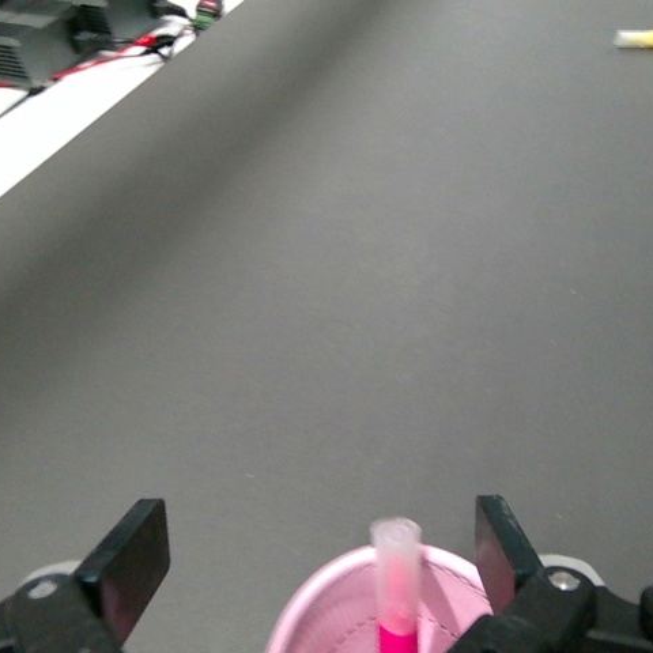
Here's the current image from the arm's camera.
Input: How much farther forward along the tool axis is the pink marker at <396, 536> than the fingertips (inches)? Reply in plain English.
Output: Looking down the gripper's axis, the fingertips are behind the pink marker at <396, 536> by 1in.
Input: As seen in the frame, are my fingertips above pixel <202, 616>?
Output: Yes.
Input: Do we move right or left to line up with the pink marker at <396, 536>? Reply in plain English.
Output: Relative to the gripper, the pink marker at <396, 536> is on the right.
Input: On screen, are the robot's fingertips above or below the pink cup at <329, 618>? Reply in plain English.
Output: The robot's fingertips appear above the pink cup at <329, 618> in the image.
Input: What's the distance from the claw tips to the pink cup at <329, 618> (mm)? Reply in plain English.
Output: The pink cup at <329, 618> is located 44mm from the end effector's fingertips.
